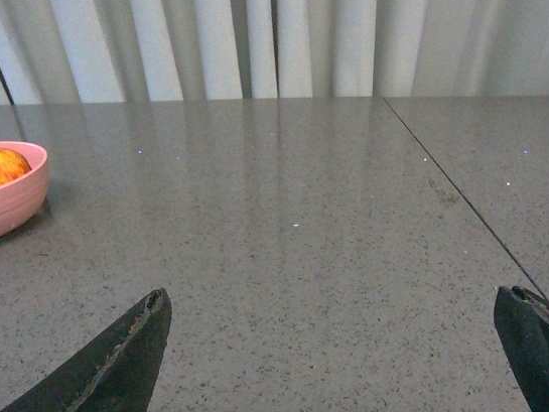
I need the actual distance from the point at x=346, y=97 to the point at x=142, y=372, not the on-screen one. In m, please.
0.689 metres

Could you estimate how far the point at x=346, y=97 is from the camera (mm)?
716 millimetres

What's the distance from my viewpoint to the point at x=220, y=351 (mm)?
241 millimetres

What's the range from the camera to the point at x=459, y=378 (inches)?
8.6 inches

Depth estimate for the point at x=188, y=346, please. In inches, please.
9.7 inches

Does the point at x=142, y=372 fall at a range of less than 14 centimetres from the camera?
Yes

